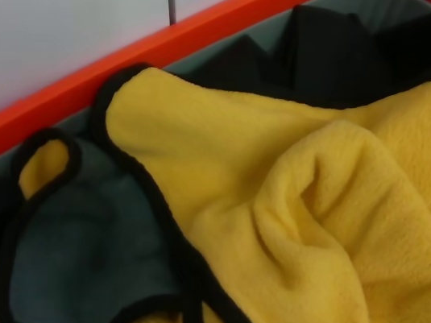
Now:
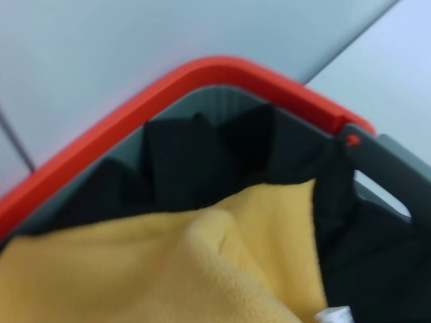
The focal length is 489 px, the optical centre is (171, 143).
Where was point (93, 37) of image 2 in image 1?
out of view
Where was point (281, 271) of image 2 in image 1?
out of view
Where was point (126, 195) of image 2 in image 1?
[262, 75]
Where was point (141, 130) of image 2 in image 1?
[289, 13]
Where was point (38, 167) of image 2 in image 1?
[179, 19]
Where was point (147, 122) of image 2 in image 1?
[297, 6]
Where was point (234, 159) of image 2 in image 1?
[386, 69]
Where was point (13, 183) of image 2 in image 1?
[151, 29]
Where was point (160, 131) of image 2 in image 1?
[311, 19]
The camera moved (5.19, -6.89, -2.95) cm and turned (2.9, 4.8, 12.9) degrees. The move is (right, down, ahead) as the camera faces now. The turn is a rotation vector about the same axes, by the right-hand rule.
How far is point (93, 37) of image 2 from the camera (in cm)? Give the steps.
In image 1: out of view, so can't triangulate
Depth ≈ 27.7 cm
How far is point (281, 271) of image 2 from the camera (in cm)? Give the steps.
In image 1: out of view, so can't triangulate
Depth ≈ 27.2 cm
